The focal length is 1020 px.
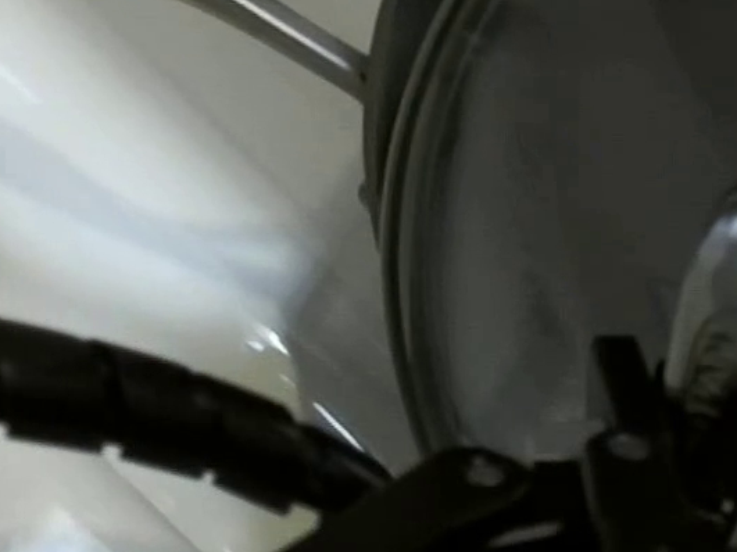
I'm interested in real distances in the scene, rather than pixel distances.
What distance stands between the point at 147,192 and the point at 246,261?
0.041 metres

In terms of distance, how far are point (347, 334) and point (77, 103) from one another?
124 millimetres

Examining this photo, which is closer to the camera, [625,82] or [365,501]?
[365,501]

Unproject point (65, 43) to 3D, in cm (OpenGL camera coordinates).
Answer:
(-10.5, 8.1, -37.5)

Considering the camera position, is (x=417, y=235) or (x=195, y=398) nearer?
(x=195, y=398)

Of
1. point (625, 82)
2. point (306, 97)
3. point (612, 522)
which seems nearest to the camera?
point (612, 522)

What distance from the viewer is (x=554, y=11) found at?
8.06 inches

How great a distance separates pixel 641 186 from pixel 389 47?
0.063 meters

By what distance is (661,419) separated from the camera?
0.142 meters

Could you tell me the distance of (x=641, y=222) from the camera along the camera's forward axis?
20.5 cm

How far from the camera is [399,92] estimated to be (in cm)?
22.7

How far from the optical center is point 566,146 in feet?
0.685

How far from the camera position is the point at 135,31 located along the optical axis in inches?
14.61

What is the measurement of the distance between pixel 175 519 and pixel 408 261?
9.7 cm

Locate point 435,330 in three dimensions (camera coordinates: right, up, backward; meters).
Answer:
(0.016, -0.013, -0.234)

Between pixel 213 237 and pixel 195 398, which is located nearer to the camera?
pixel 195 398

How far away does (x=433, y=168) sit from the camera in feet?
0.734

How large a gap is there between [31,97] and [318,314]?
4.86 inches

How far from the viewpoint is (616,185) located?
20.6 cm

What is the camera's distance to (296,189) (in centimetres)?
36.3

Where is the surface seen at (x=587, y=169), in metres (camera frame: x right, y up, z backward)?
(0.045, 0.022, -0.208)

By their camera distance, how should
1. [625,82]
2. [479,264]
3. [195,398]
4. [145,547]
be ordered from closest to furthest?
[195,398] < [625,82] < [479,264] < [145,547]

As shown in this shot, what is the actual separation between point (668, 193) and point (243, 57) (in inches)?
7.57
